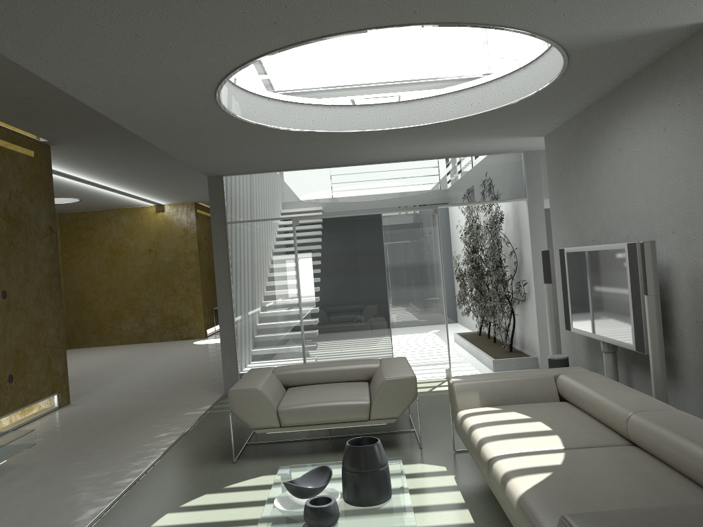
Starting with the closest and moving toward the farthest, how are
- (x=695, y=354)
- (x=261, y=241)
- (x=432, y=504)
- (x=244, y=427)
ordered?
(x=432, y=504)
(x=695, y=354)
(x=244, y=427)
(x=261, y=241)

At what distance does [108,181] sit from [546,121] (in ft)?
25.9

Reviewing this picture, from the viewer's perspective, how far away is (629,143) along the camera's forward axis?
4.65 metres

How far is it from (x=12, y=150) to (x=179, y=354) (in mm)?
5949

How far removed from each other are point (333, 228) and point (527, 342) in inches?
117

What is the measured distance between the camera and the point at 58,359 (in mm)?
7541

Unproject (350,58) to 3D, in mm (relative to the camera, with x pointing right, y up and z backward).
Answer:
(-8, 1499, -4453)

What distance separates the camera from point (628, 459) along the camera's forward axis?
2926 millimetres

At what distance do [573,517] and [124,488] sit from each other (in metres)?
3.41

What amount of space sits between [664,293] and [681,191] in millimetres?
757

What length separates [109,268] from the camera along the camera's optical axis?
14.7 meters

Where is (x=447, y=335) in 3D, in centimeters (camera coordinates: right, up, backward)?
(117, -87, -741)

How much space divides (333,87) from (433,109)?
0.98 metres

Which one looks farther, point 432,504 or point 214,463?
point 214,463

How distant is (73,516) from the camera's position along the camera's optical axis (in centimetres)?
391

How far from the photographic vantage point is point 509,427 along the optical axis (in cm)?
362

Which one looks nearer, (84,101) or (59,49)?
(59,49)

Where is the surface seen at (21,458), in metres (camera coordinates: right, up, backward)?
(-2.90, -1.72, -5.36)

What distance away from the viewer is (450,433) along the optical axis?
5.09 meters

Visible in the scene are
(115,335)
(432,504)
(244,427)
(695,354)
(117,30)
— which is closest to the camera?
(117,30)

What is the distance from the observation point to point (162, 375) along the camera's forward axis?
950cm

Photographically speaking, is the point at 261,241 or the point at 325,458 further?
the point at 261,241

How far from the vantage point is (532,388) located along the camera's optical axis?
4285 millimetres
